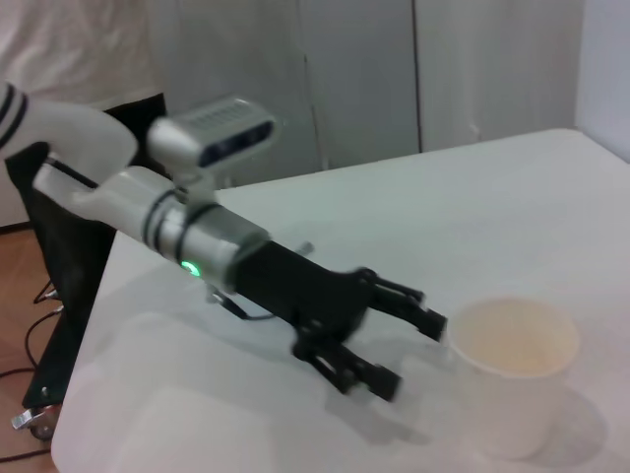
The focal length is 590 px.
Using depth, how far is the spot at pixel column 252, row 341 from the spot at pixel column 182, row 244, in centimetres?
11.7 cm
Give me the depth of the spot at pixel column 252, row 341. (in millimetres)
506 mm
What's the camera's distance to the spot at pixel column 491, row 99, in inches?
44.1 in
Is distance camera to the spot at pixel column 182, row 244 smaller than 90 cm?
yes
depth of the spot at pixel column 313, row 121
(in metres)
1.590 m
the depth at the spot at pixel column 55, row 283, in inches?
53.2 in
